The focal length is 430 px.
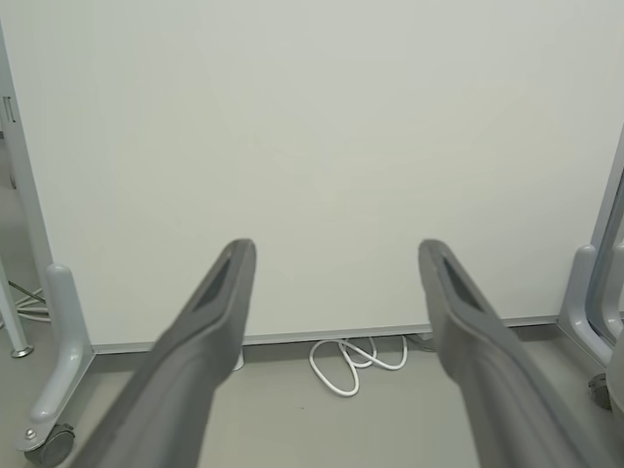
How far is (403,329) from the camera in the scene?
83.8 centimetres

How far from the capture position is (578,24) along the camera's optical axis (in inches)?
24.05

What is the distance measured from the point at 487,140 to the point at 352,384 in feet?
1.642

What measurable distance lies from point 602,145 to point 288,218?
561 millimetres

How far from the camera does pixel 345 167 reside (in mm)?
691

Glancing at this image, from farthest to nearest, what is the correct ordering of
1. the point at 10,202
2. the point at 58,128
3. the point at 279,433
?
1. the point at 10,202
2. the point at 279,433
3. the point at 58,128

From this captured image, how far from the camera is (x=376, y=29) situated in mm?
605

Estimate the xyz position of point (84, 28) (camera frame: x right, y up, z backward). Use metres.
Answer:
(-0.305, 0.277, -0.589)

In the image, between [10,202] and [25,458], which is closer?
[25,458]

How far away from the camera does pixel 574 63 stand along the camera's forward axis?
2.086 feet

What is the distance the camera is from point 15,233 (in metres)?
1.483

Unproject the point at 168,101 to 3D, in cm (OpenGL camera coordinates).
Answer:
(-20.5, 19.3, -63.5)

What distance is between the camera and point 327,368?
84.5 cm

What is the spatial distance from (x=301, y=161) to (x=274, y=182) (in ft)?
0.183

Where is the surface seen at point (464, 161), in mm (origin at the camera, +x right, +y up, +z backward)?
(257, 122, -698)

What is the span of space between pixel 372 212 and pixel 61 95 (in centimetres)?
49.5

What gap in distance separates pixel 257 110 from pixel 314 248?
0.818 ft

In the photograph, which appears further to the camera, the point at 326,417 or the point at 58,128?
the point at 326,417

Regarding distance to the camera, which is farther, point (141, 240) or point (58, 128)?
point (141, 240)

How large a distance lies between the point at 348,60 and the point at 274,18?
0.118m

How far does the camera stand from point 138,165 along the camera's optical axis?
2.208 feet

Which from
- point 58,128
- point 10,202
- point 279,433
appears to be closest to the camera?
point 58,128

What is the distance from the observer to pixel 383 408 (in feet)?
2.461
